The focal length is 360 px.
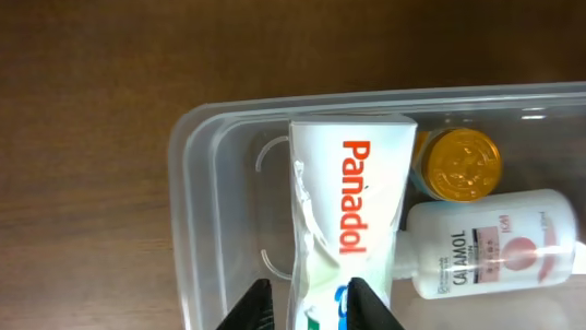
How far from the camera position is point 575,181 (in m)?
0.234

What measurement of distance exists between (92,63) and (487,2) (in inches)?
10.65

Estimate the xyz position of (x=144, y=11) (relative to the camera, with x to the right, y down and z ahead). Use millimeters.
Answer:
(-100, -103, 245)

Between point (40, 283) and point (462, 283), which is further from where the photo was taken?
point (40, 283)

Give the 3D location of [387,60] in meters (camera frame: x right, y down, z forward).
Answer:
(0.064, -0.070, 0.237)

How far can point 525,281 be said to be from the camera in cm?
21.1

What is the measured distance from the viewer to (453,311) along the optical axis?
24.9cm

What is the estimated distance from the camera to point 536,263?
0.681ft

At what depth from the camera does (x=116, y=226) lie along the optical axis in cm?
26.0

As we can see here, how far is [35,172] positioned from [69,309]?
0.341 ft

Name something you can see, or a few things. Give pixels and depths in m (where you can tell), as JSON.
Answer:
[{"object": "Panadol box", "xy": [344, 225]}, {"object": "white bottle", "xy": [499, 246], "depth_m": 0.207}, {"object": "yellow-capped bottle", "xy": [459, 162], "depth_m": 0.186}]

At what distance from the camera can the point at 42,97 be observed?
0.838ft

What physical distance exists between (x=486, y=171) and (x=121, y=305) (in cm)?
26.4

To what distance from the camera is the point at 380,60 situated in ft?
0.778

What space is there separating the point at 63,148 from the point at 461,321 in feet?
1.020

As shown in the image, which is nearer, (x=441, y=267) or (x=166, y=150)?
(x=441, y=267)

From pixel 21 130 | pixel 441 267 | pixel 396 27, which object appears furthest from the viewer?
pixel 21 130

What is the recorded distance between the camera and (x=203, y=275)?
0.851ft
